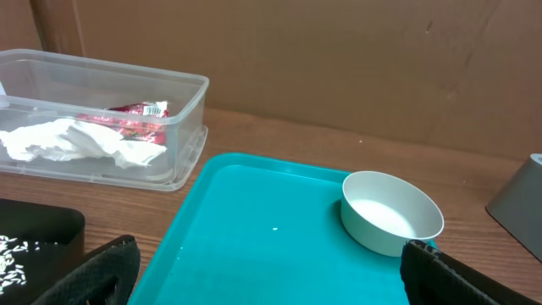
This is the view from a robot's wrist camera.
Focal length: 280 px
If someone accidentally deleted half the image and the red snack wrapper at (x=138, y=130) vanished, which half went, left or right? left
For a grab at the centre of this view, which way would the grab be too far relative to the red snack wrapper at (x=138, y=130), left or right? right
